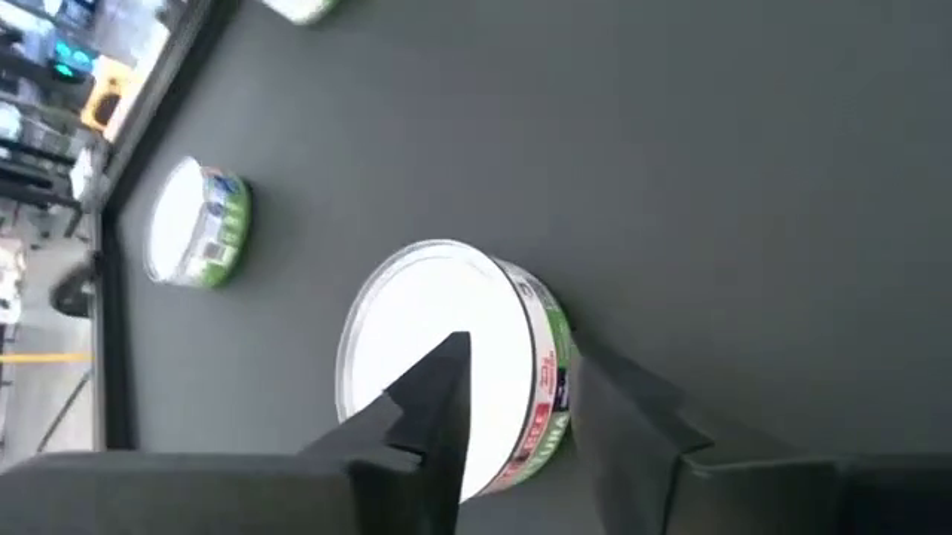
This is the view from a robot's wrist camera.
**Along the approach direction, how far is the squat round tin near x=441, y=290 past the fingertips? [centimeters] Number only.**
4.8

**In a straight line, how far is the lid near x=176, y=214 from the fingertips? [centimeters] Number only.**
29.9

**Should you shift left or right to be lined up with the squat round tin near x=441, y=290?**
left

